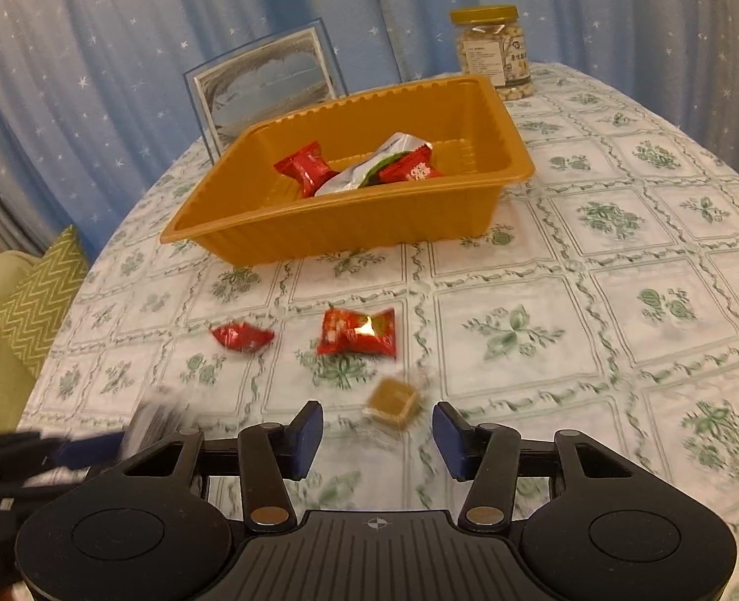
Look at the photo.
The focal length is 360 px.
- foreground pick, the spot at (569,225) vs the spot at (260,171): the spot at (569,225)
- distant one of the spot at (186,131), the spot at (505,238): the spot at (186,131)
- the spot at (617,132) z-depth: 11.7 inches
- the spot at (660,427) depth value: 4.8 inches
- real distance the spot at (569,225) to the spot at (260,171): 12.1 inches
